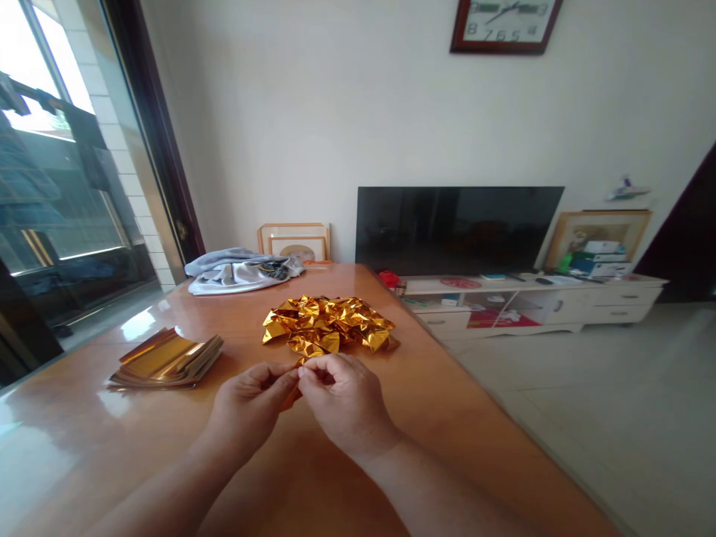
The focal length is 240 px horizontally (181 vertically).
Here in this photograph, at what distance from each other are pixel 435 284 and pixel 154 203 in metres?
1.757

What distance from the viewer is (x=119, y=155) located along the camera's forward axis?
1.063m

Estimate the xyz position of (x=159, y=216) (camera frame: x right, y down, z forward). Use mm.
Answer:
(-1061, -371, 1169)

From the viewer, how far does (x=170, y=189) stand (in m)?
1.130

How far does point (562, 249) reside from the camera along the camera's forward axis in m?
2.071

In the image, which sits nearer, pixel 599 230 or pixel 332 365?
pixel 332 365

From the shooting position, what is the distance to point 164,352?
411mm

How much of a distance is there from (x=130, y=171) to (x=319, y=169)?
0.964 meters

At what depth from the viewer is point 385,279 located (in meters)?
1.553

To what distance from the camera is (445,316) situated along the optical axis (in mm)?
1632

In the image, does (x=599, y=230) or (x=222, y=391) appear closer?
(x=222, y=391)

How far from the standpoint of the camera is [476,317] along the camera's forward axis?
1737 mm

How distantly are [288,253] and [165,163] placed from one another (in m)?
0.901

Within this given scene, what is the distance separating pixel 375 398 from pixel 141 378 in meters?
0.403

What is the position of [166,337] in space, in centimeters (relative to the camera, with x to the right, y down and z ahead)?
(-39.5, 18.8, 44.1)

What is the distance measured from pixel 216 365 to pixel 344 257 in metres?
1.229

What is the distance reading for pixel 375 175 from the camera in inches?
53.37

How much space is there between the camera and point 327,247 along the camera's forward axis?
1.663 meters

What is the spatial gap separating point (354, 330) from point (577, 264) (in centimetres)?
225.2

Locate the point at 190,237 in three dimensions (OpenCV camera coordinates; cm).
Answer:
(-97.5, -24.6, 128.9)
